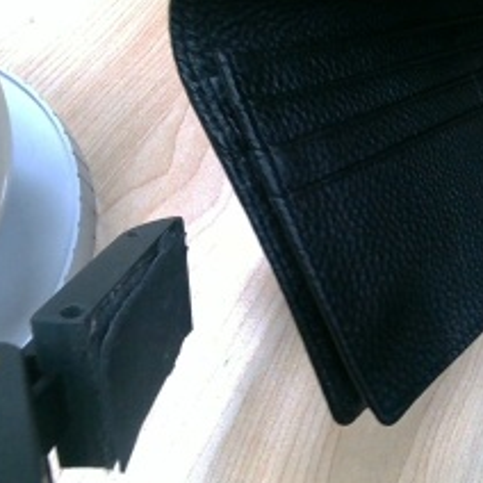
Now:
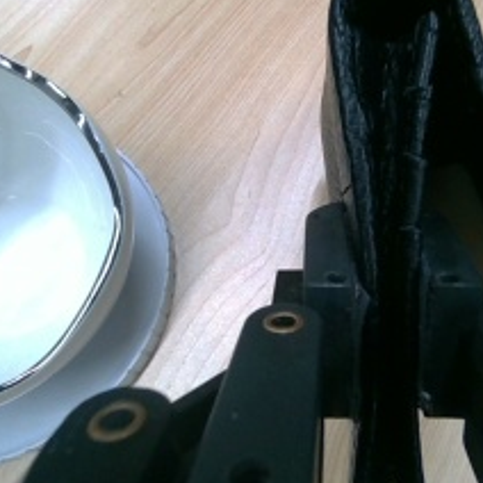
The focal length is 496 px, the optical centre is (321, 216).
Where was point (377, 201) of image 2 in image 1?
moved
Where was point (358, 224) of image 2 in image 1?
moved
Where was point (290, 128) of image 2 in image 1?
hidden
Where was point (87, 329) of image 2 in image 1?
out of view
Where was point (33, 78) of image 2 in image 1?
out of view
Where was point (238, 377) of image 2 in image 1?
on the gripper
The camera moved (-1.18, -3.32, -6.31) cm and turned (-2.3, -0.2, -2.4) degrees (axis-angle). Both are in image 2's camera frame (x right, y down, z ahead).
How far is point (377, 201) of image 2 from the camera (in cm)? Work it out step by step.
Match in image 1: it moved, so can't triangulate
Depth by eye: about 9.3 cm
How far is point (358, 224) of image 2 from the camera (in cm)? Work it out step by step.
Match in image 1: it moved, so can't triangulate
Depth by eye: about 9.1 cm
